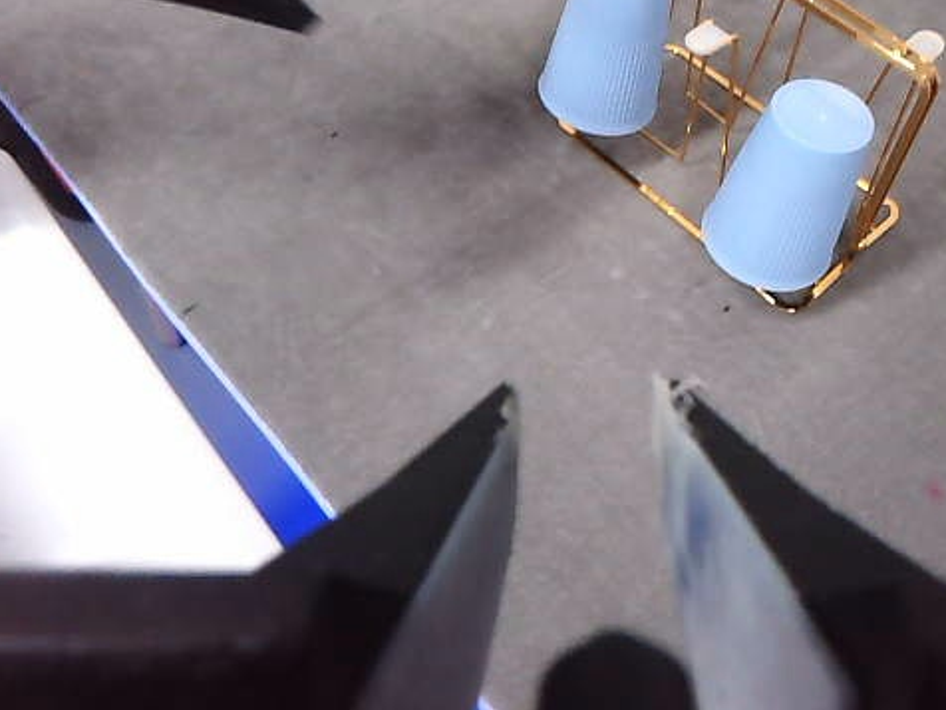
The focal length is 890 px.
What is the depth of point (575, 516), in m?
0.483
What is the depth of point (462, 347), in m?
0.535
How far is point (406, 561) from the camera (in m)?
0.081
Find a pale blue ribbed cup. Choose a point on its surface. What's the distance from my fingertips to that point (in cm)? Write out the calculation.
Where the fingertips would meet: pixel (611, 447), depth ≈ 12.3 cm
Pale blue ribbed cup: pixel (599, 84), depth ≈ 54.8 cm
Ahead = object depth - fingertip depth = 54.8 - 12.3 = 42.5 cm
Right of the fingertips ≈ -0.4 cm
Down from the fingertips ≈ -12.0 cm
Distance = sqrt(ahead^2 + right^2 + down^2) = sqrt(42.5^2 + (-0.4)^2 + (-12.0)^2) = 44.2 cm
